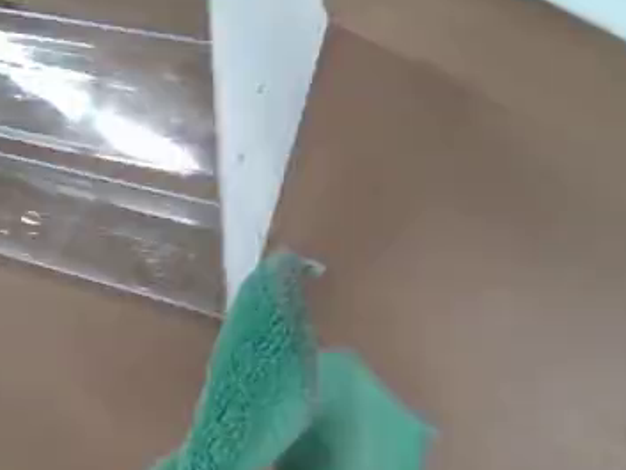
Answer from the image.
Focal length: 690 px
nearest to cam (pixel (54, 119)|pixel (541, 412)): Pixel (541, 412)
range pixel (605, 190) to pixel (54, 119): 0.417 m
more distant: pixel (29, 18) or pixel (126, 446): Pixel (29, 18)
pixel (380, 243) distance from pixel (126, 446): 0.244 m
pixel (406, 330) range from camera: 0.485 m
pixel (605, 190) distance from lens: 0.482 m
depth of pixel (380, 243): 0.498 m
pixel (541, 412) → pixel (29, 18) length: 0.507 m
